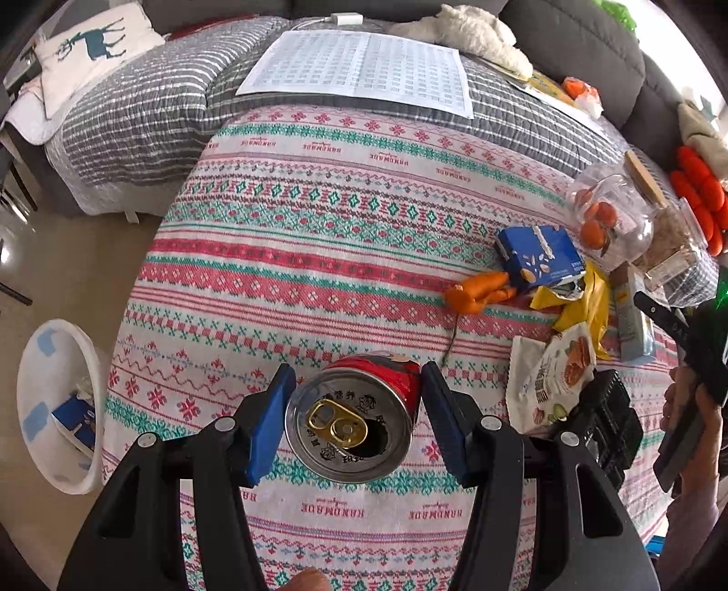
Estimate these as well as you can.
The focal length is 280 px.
lens-to-orange wrapper at (478, 293) distance = 0.199 m
point (578, 377)/point (496, 164) farther from lens = point (496, 164)
snack bag position in the image = (555, 378)
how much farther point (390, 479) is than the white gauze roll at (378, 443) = no white gauze roll in this image
the blue carton at (539, 259) depth estimate = 0.211 m
